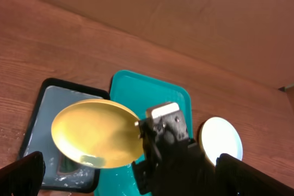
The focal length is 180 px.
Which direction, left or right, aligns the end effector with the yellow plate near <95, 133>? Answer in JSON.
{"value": "left"}
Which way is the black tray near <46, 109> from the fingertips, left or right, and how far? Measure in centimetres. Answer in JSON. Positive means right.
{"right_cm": -22.8}
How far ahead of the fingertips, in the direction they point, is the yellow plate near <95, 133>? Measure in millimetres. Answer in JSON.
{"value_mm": 214}
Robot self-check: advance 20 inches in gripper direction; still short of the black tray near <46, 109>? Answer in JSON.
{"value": false}
